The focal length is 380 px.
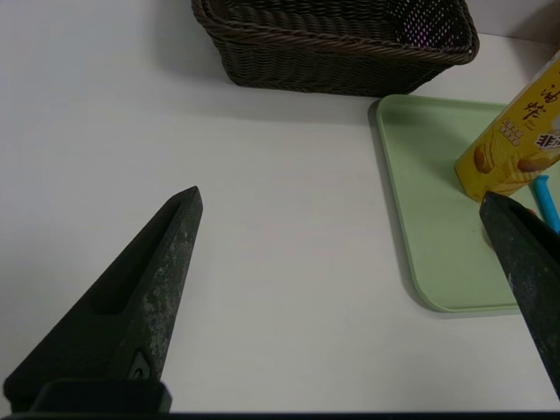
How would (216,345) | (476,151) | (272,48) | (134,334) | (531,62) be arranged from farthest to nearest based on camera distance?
(531,62) > (476,151) > (272,48) > (216,345) > (134,334)

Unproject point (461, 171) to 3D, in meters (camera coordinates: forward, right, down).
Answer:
(0.412, 0.206, -0.044)

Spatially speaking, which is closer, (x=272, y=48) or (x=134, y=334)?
(x=134, y=334)

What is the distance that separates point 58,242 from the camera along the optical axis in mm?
329

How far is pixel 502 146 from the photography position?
1.140ft

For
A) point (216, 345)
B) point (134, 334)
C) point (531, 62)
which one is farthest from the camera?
point (531, 62)

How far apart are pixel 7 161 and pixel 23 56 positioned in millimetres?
136

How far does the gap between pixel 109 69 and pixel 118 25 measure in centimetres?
7.4

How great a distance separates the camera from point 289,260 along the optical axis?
1.138ft

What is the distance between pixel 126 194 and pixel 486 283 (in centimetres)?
35.8

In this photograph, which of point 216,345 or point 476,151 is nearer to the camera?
point 216,345

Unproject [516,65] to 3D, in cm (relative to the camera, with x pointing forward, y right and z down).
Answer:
(54.6, 36.3, -22.2)

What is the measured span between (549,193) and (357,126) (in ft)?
0.782

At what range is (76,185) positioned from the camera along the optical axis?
1.168 ft

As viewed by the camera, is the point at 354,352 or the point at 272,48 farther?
the point at 272,48

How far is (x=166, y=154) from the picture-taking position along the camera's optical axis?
0.385m

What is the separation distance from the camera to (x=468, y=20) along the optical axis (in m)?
0.400

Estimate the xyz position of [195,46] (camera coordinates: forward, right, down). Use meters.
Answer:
(0.464, -0.101, -0.198)

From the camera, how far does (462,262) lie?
36.7 cm

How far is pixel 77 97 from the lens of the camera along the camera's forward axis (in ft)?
1.325

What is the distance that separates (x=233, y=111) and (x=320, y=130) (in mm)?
100

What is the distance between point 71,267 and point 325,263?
215 millimetres

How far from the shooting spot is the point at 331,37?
0.354m
